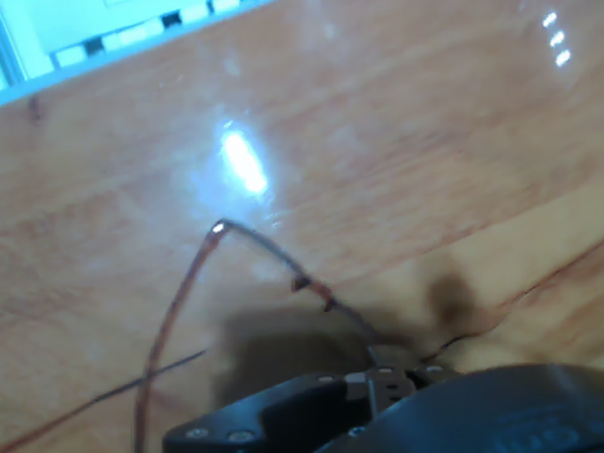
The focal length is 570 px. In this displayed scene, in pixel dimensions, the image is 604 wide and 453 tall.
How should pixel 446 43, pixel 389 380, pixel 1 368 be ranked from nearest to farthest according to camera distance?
pixel 389 380, pixel 1 368, pixel 446 43

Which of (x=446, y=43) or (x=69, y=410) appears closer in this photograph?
(x=69, y=410)

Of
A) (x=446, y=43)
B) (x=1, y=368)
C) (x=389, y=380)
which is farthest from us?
(x=446, y=43)

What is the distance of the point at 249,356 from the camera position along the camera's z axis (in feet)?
1.049

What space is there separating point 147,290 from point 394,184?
0.152 meters

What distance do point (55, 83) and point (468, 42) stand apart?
23.4 centimetres

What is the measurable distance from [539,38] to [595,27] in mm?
36

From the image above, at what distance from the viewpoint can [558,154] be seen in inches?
13.39

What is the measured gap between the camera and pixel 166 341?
315 mm

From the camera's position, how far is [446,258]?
333 mm

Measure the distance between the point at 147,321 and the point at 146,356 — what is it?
19mm

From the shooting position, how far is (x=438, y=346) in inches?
13.09

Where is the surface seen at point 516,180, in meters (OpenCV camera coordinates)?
(0.126, -0.027, 0.337)

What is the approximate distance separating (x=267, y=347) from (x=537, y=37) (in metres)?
0.240

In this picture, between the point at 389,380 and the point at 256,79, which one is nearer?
the point at 389,380

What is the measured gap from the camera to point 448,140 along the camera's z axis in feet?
1.092

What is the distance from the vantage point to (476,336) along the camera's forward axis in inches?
13.19

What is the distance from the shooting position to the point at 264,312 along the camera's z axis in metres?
0.321

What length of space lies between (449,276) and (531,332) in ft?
0.196

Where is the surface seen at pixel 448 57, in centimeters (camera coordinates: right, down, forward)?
(8.5, -9.8, 33.3)

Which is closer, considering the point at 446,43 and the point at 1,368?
the point at 1,368

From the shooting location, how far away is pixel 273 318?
0.321 meters

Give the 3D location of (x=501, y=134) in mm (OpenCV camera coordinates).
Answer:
(117, -54, 336)
